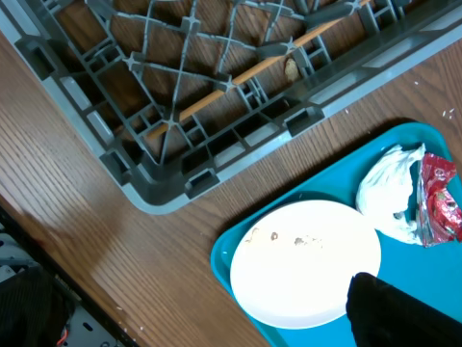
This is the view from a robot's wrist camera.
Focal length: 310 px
In photo terms, if a rope tied to the white plate located at (309, 245) is pulled rightwards, does the white plate located at (309, 245) move away from the centre or toward the centre?
Answer: Away from the centre.
Which direction of camera yaw, right or left, would bring the white plate located at (309, 245) closer to the middle of the image?
Answer: Right.
